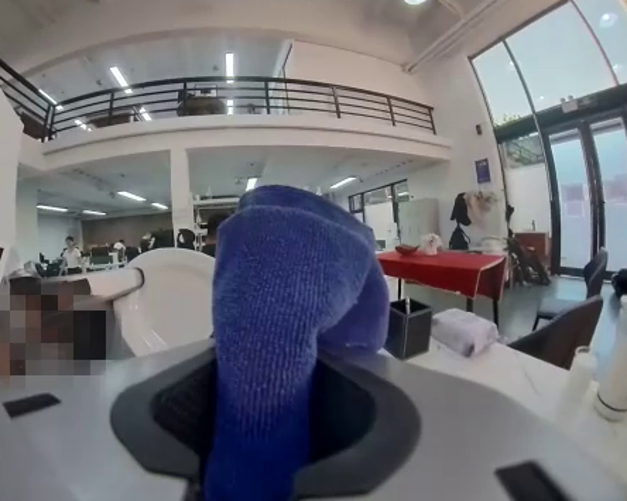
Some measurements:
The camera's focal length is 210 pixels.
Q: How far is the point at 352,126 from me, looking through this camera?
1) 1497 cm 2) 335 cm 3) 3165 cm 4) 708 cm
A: 2
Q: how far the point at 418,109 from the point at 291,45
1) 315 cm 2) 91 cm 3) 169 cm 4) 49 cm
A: 1
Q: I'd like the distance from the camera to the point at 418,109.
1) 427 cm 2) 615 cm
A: 1
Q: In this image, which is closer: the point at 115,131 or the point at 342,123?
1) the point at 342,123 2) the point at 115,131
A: 2
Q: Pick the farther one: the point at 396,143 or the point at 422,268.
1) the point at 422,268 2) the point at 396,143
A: 2
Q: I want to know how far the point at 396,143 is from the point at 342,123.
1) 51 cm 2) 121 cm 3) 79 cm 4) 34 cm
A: 2
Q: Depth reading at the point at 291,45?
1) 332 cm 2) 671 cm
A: 1
